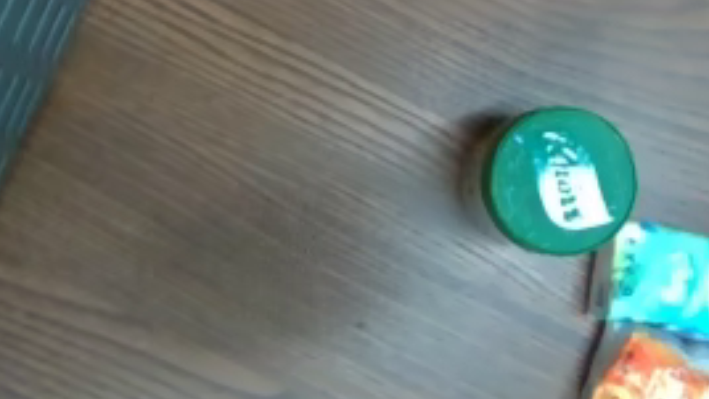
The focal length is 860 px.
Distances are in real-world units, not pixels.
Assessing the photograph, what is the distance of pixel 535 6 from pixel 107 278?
0.869 feet

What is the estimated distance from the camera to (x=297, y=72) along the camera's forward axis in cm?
45.0

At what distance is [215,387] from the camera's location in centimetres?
45.2

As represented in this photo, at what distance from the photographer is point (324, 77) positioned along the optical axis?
1.477 ft

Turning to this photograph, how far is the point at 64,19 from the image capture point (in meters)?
0.393

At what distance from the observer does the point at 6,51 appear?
337 millimetres

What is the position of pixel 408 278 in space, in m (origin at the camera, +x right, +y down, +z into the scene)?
(0.029, 0.041, 0.452)

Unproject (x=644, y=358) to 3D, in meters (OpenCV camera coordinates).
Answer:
(0.143, 0.078, 0.420)

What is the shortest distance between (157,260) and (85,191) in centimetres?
5.1

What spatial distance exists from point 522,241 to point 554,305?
0.098 metres

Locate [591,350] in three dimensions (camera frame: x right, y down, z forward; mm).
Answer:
(126, 80, 453)

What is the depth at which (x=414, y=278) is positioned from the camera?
17.80 inches

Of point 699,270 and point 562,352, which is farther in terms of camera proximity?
point 562,352

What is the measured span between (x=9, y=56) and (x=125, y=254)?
13.8cm

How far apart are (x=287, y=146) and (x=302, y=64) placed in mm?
44

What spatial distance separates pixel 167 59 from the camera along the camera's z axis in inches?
17.67

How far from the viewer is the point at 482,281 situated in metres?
0.452

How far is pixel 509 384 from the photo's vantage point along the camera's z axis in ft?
1.488

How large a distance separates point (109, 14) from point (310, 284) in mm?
174

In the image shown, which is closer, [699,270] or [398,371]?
[699,270]
